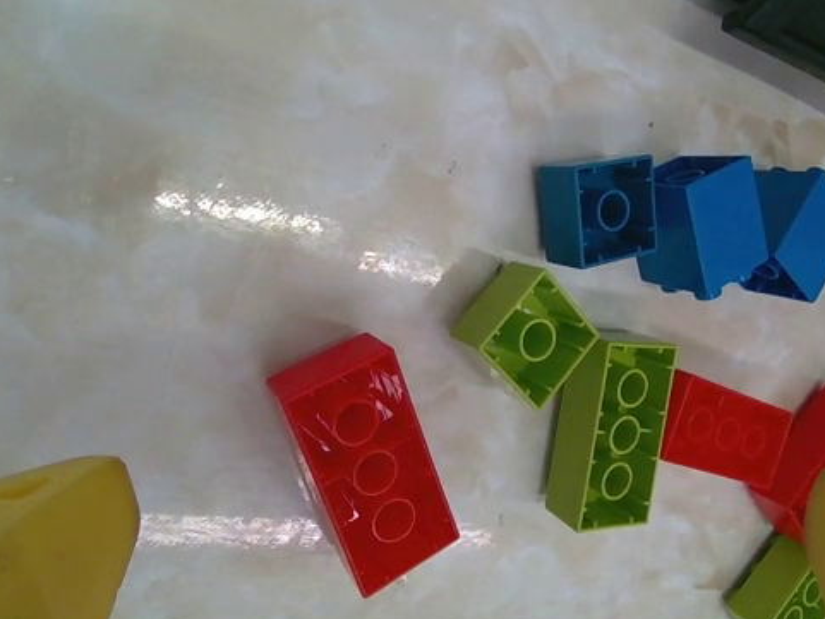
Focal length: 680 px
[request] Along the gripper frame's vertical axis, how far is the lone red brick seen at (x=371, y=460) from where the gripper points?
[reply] Down 0.058 m.
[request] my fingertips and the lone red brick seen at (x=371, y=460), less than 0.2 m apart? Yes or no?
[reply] Yes.
